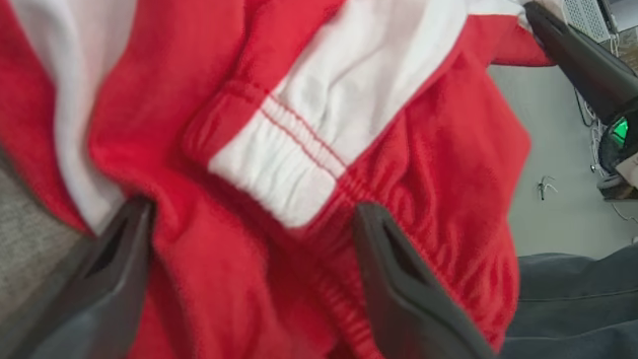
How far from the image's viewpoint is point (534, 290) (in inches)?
30.39

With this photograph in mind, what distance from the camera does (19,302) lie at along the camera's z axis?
75 millimetres

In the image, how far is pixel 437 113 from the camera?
13.0 cm

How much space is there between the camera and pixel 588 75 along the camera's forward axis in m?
0.26

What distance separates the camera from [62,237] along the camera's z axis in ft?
0.27

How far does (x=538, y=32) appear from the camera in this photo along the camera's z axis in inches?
10.39

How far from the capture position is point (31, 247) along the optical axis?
0.08 metres

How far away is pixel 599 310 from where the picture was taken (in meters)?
0.69
